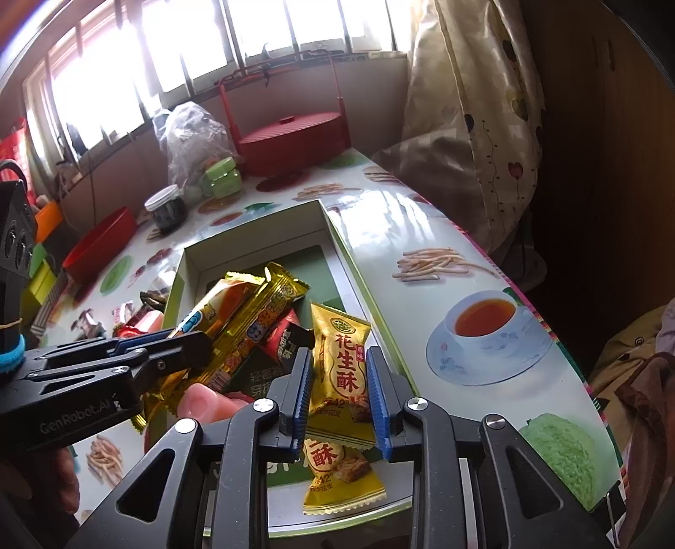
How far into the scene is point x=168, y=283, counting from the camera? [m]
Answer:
Around 0.260 m.
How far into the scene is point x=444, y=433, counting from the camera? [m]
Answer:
Around 0.062 m.
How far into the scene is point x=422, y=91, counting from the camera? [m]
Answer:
Around 0.507 m.
